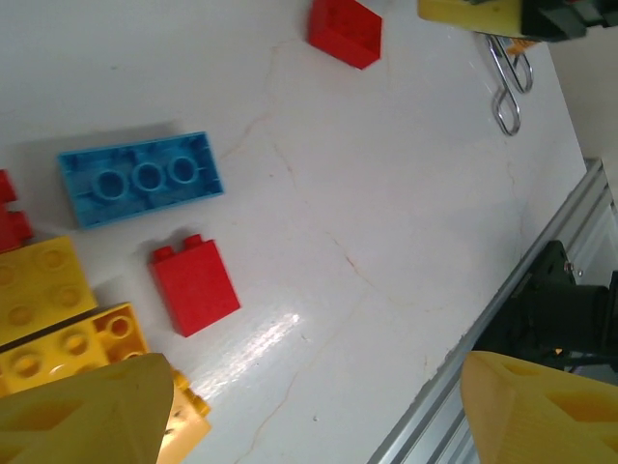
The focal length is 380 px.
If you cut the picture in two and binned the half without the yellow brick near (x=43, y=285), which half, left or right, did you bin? Right.
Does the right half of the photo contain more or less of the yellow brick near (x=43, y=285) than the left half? Less.
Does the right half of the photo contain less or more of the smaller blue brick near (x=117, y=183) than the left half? Less.
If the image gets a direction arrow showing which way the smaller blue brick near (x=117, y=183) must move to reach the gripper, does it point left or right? Right.
